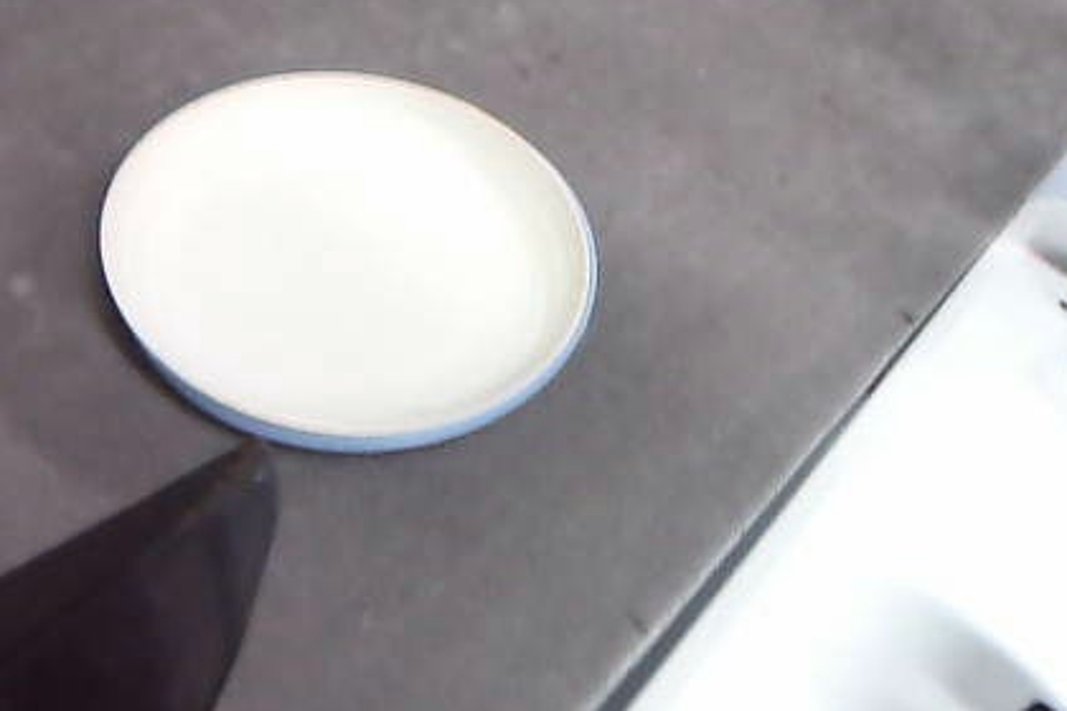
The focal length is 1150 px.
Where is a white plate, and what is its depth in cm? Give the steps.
Position in the image: (339, 247)
Endpoints: (102, 262), (595, 262)
Size in pixels = 595 - 102 = 493 px
Actual size ~ 20.9 cm
Depth = focal length * actual size / size in pixels = 1150 * 20.9 / 493 = 48.8 cm
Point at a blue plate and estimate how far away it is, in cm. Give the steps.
Position in the image: (542, 366)
Endpoints: (100, 261), (595, 261)
Size in pixels = 595 - 100 = 495 px
Actual size ~ 21.1 cm
Depth = focal length * actual size / size in pixels = 1150 * 21.1 / 495 = 49.0 cm
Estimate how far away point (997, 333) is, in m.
0.601
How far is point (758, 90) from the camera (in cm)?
68.9
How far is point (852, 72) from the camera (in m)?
0.725
